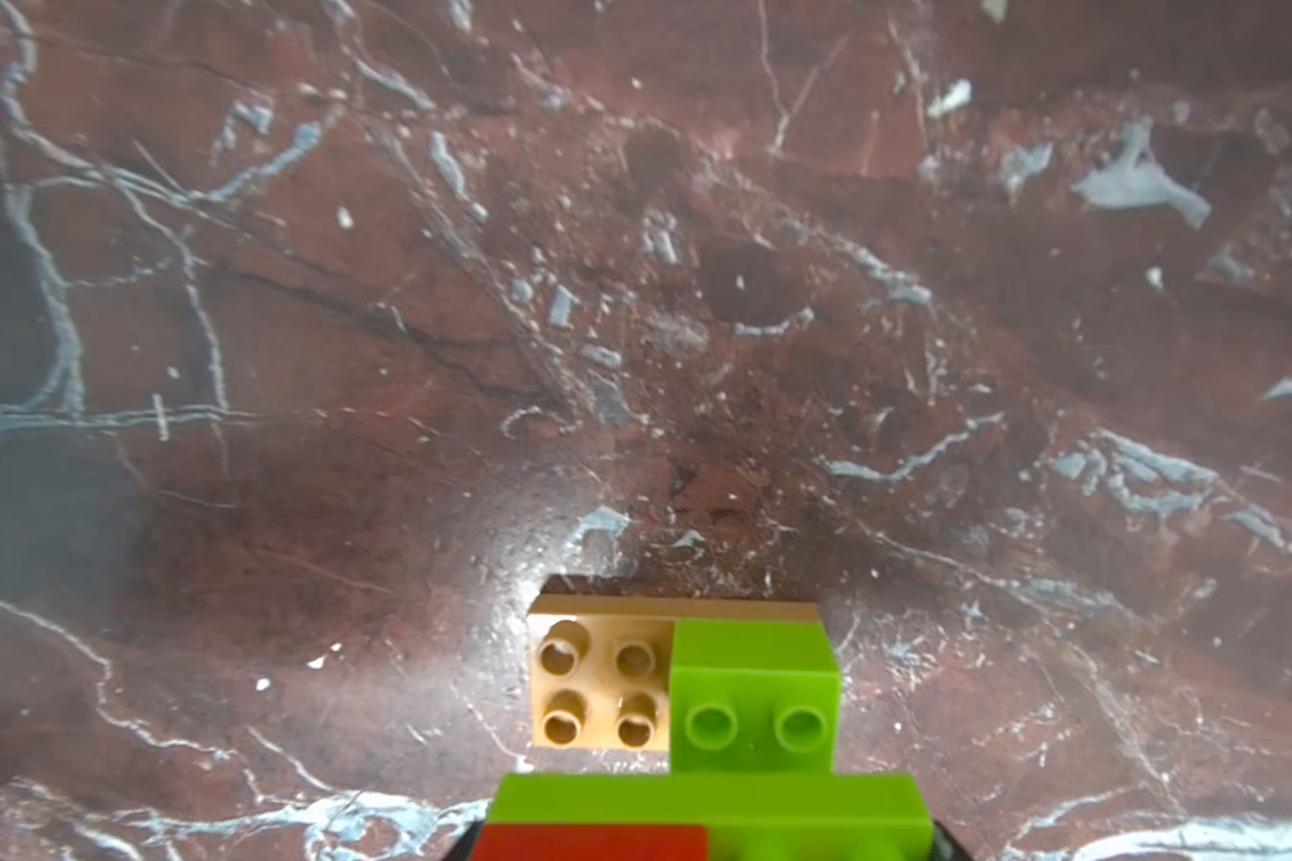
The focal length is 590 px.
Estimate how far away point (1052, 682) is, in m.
0.14
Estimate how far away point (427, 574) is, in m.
0.14
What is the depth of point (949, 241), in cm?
11.6
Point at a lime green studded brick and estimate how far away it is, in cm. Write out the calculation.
Pixel: (754, 676)
Endpoints: (670, 695), (839, 696)
Size in pixels = √((839 − 670)² + (696 − 695)²) = 169 px
Real size ≈ 3.1 cm
Distance from the camera = focal length × real size ÷ size in pixels = 590 × 3.1 ÷ 169 = 10.8 cm
